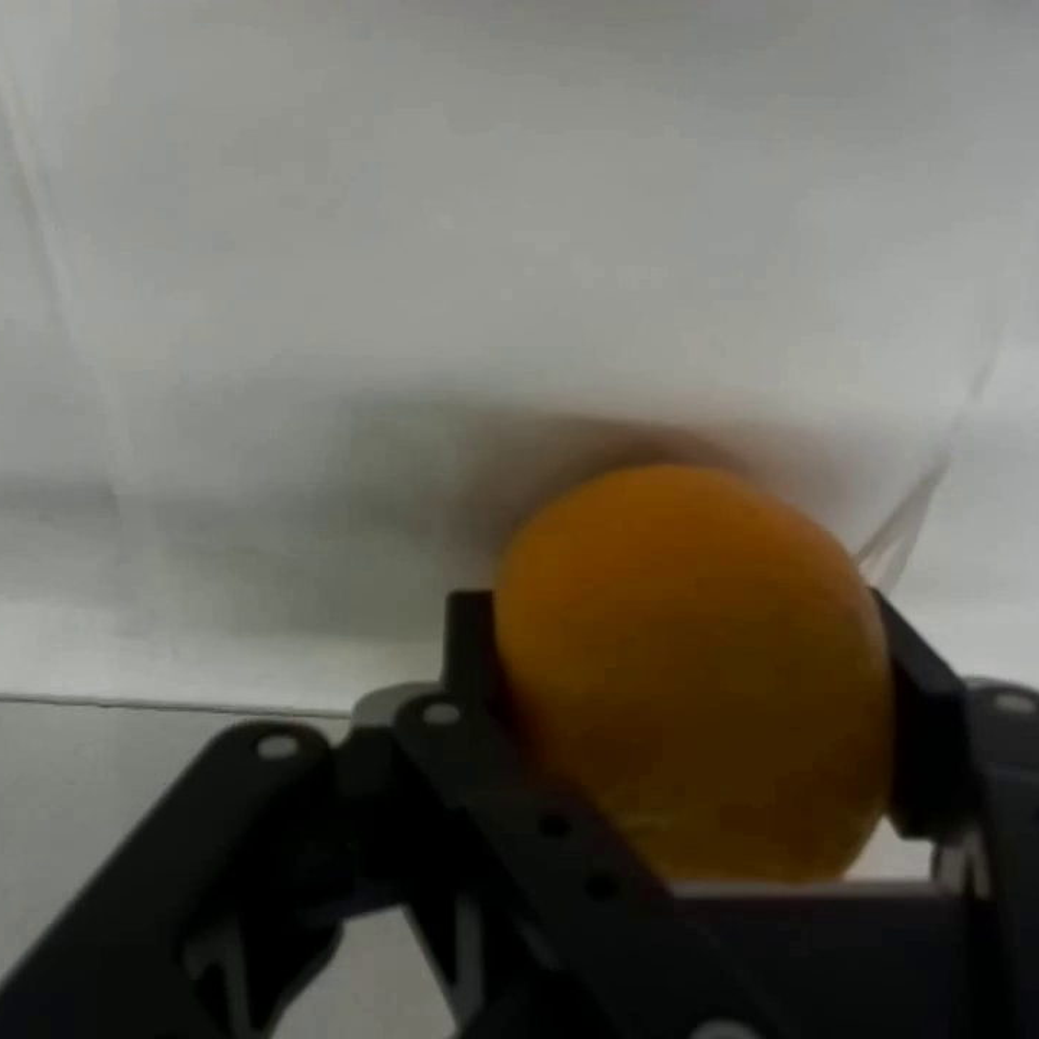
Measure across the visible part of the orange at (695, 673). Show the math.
Physical span ~ 4.9 cm
Opposite edges: (507, 673), (889, 673)
Span in pixels = 889 - 507 = 382 px
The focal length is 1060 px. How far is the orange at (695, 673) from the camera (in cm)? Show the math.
Distance = focal length * physical span / span in pixels = 1060 * 4.9 / 382 = 13.6 cm
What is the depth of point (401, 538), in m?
0.173
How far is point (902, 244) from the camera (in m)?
0.139
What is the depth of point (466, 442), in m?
0.159
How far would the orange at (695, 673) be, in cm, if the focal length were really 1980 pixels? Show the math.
Distance = focal length * physical span / span in pixels = 1980 * 4.9 / 382 = 25.4 cm
